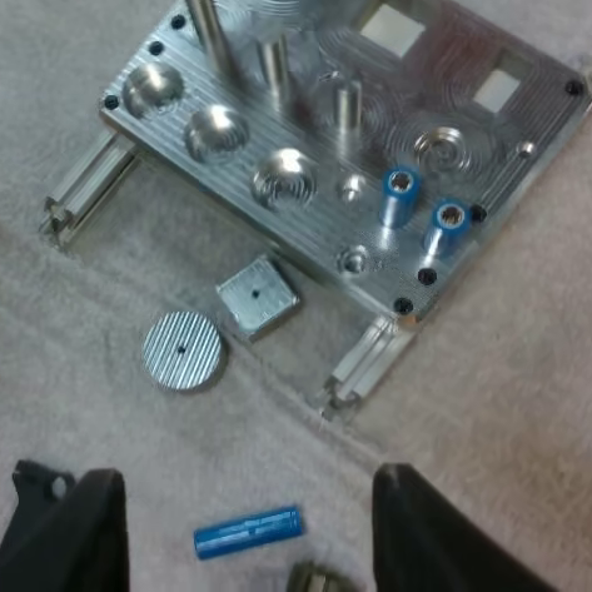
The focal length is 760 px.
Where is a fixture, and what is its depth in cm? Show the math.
Position in the image: (324, 167)
Edges: (141, 44), (475, 256)
Size in pixels = sqrt((475 - 141)**2 + (256 - 44)**2) = 396 px
True size ~ 24.7 cm
Depth = focal length * true size / size in pixels = 760 * 24.7 / 396 = 47.4 cm
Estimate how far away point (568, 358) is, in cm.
46.4
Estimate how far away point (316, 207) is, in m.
0.45
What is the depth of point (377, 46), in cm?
46.5
